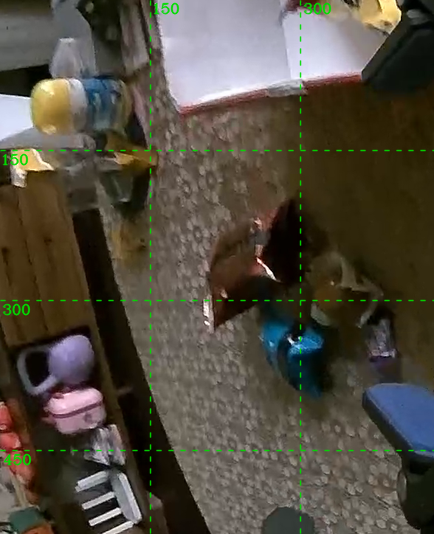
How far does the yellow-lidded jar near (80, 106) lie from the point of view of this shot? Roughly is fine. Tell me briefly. Looks like 22 inches.
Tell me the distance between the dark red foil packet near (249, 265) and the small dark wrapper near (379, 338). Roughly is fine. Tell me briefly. About 4 inches.
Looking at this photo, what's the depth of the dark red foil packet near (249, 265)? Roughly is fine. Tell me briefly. Somewhere near 16 inches.
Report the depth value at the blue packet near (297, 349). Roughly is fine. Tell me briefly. Somewhere near 17 inches.
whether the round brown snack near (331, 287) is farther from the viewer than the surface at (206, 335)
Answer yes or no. no
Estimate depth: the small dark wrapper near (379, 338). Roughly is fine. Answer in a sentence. Its depth is about 15 inches.
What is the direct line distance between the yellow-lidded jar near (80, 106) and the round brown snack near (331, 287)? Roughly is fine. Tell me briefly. 13 inches
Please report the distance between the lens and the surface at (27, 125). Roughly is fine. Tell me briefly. 66 inches from the camera.
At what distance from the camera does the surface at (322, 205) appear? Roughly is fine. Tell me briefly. Maybe 16 inches.
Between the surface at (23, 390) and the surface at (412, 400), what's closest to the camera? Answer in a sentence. That would be the surface at (412, 400).
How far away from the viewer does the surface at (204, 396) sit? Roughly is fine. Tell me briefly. Roughly 25 inches.
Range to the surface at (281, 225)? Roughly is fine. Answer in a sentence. The camera is 17 inches from the surface at (281, 225).
